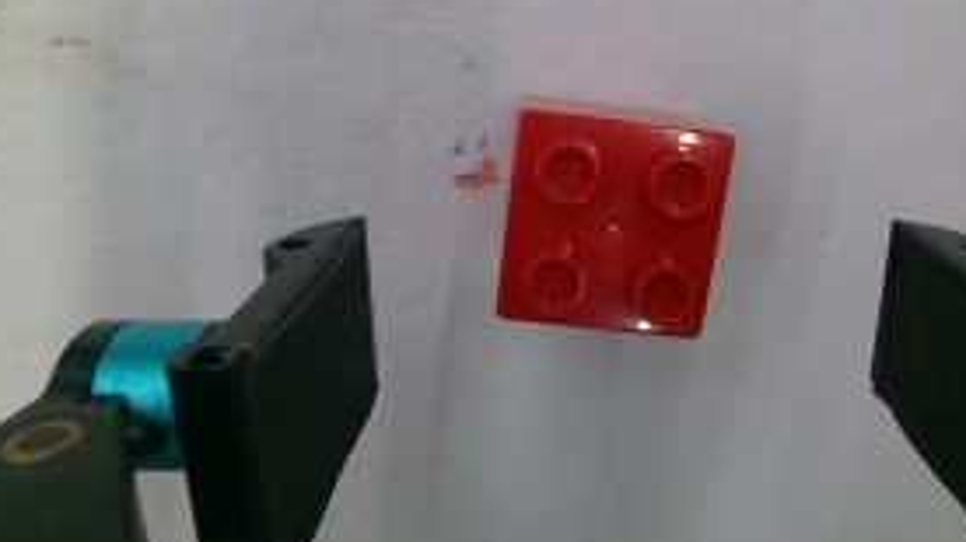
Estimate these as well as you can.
Operator: What width must the gripper clear to close on the red brick?
Robot: Something like 3.0 centimetres.
Operator: Can you tell how far the red brick is from the camera?
Robot: 11.0 centimetres from the camera.
